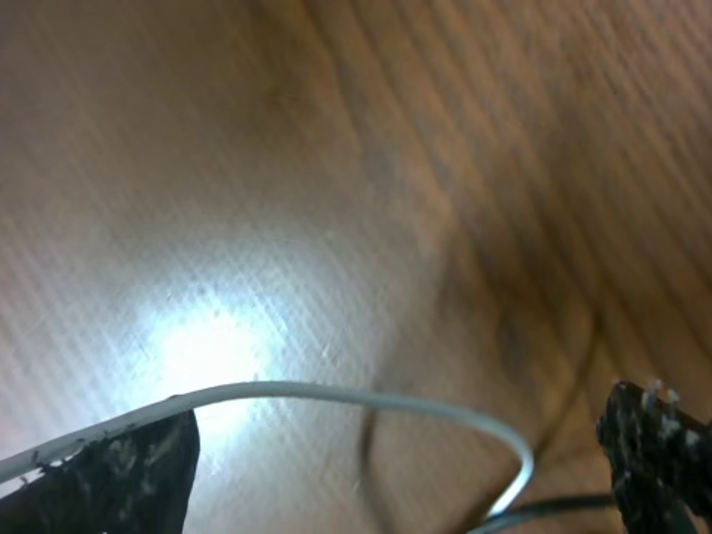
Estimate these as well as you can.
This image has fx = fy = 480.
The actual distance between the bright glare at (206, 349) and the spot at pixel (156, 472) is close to 0.116 meters.
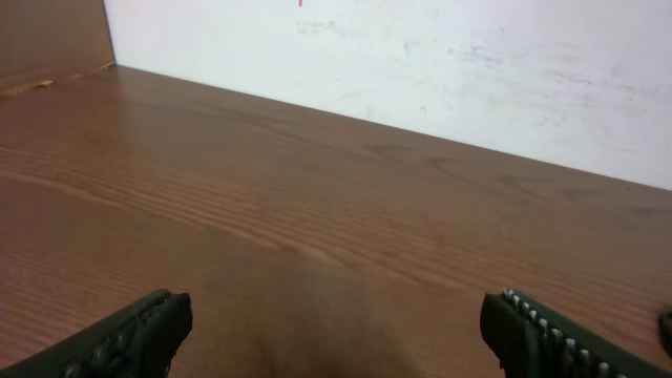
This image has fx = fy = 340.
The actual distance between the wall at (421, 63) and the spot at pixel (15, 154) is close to 0.545 meters.
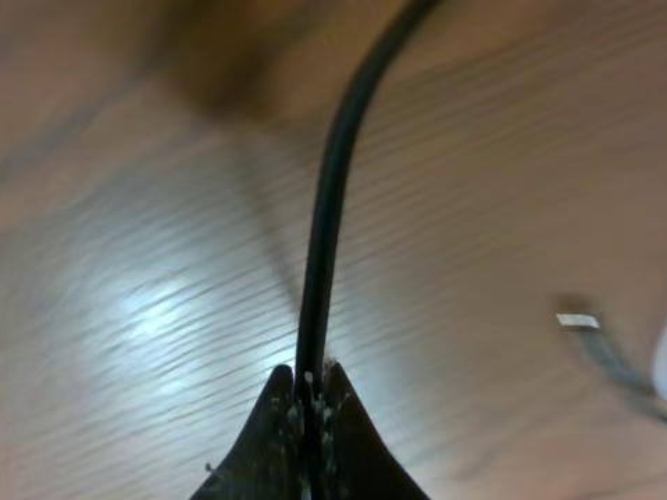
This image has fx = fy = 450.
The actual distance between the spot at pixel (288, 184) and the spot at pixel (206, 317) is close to 0.057 meters.
